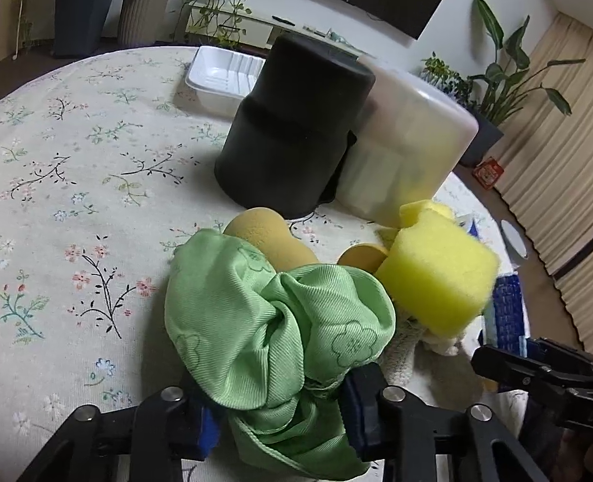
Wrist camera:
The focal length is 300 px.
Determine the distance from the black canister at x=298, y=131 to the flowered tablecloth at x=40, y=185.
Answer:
about 17.1 cm
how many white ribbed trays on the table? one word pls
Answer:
One
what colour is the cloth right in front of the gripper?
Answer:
The cloth is light green.
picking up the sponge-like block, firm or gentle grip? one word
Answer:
Gentle
